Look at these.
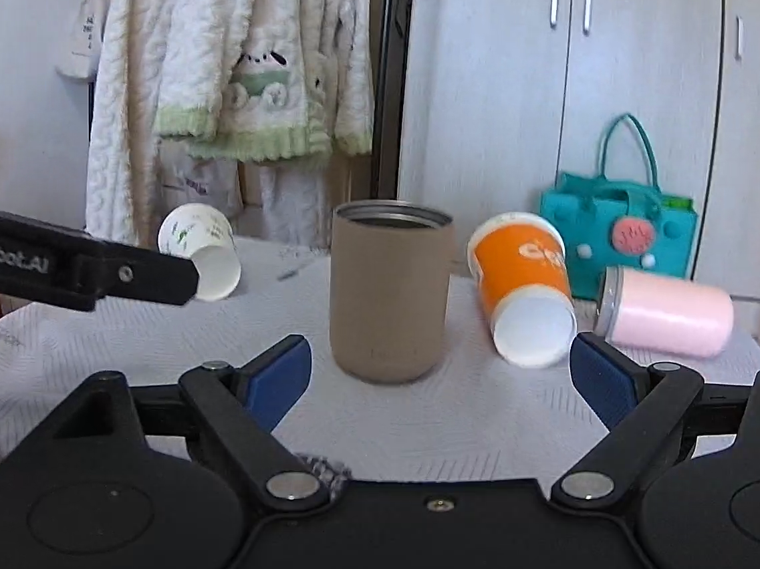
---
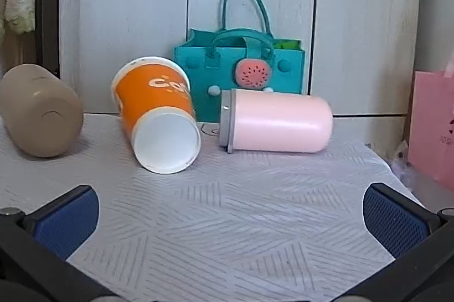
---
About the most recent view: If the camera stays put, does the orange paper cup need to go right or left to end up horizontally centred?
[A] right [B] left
[A]
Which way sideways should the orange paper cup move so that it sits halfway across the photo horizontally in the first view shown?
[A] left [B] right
[A]
